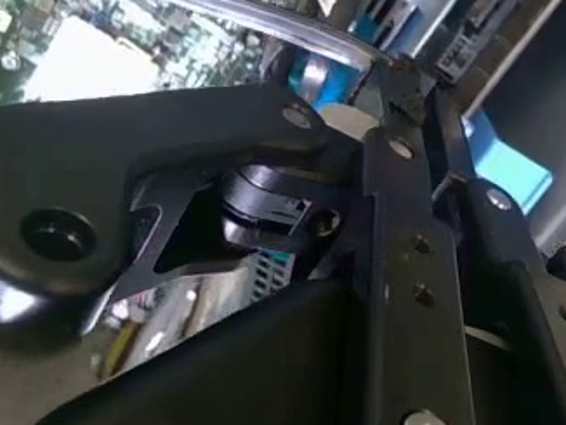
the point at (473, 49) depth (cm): 17.8
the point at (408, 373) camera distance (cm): 7.1
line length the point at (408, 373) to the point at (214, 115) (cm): 4.8
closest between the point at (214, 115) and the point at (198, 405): point at (198, 405)
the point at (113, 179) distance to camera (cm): 8.2
